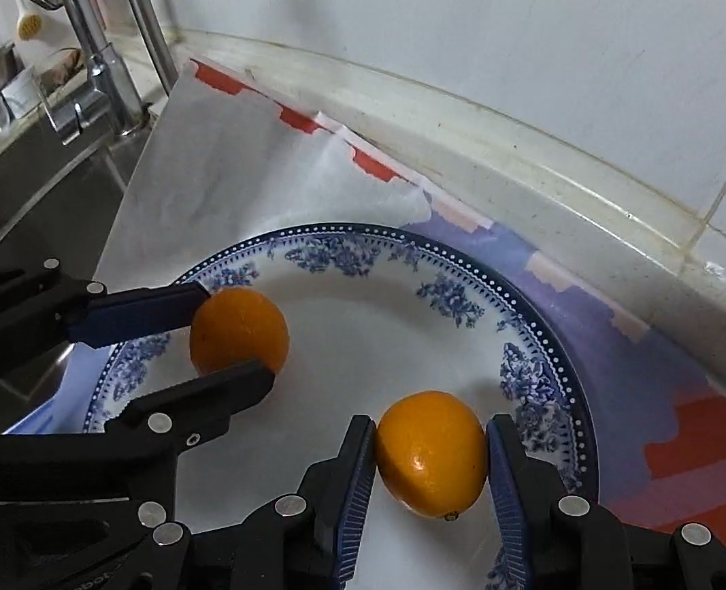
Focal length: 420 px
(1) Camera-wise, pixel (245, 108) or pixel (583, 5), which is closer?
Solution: pixel (583, 5)
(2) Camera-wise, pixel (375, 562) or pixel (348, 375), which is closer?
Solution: pixel (375, 562)
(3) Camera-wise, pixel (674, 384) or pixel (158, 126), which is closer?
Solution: pixel (674, 384)
